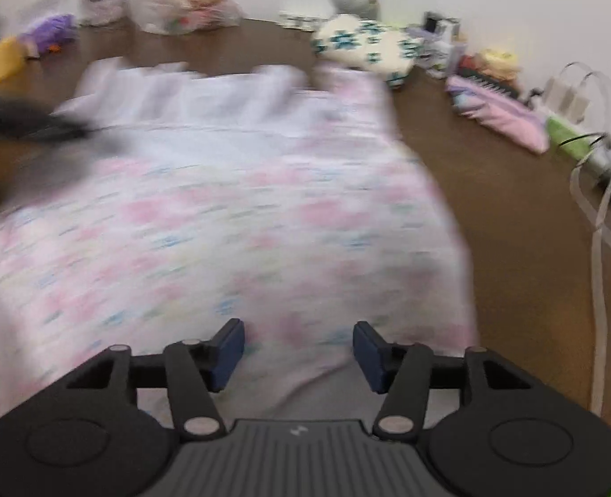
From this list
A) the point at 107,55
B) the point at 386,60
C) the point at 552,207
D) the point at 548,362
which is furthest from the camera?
the point at 107,55

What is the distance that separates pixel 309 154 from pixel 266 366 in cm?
15.6

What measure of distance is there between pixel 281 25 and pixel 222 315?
594mm

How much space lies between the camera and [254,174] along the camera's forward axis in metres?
0.221

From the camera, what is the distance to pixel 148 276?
16.6 cm

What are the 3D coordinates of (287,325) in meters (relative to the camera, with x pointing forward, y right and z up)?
(0.153, -0.008, -0.036)

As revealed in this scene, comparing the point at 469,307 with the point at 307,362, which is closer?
the point at 307,362

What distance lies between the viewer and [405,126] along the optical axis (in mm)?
313

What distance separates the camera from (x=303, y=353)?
144 mm

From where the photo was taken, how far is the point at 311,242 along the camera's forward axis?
0.186 metres

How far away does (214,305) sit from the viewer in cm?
15.8

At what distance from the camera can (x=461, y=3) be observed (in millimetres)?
404

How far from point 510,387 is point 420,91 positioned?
0.406 m

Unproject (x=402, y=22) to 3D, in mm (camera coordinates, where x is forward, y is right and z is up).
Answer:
(476, 174, 404)

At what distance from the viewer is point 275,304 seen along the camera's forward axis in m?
0.161

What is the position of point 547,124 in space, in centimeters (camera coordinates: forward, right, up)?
(37.2, 35.9, 18.5)

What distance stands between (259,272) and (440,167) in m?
0.197

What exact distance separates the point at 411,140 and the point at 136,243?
25.4 centimetres

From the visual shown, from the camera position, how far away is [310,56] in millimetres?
421

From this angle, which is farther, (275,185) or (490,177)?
(490,177)

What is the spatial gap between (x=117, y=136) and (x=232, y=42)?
1.038 ft

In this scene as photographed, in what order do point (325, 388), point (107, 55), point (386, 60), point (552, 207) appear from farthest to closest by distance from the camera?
point (107, 55), point (386, 60), point (552, 207), point (325, 388)

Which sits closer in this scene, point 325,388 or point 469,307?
point 325,388
